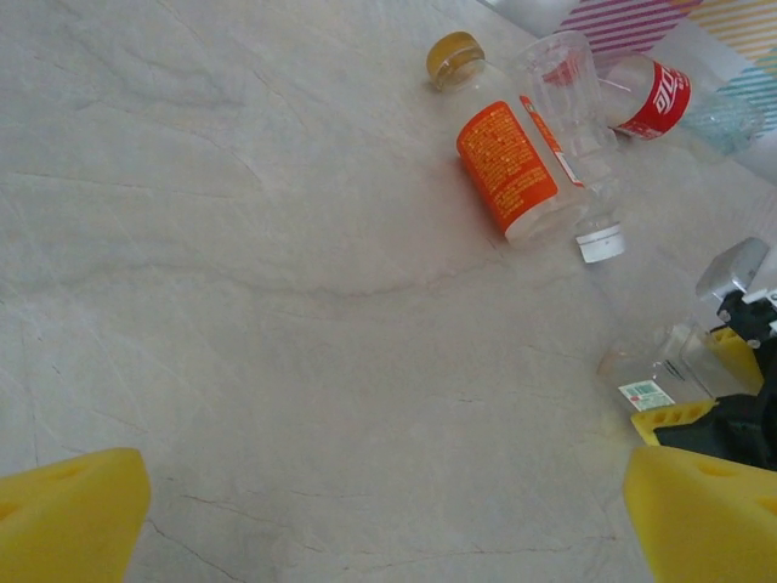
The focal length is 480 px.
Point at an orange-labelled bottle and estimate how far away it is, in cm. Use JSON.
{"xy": [510, 170], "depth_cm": 29.9}
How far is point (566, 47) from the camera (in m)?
0.328
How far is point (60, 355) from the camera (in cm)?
20.9
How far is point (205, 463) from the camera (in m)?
0.216
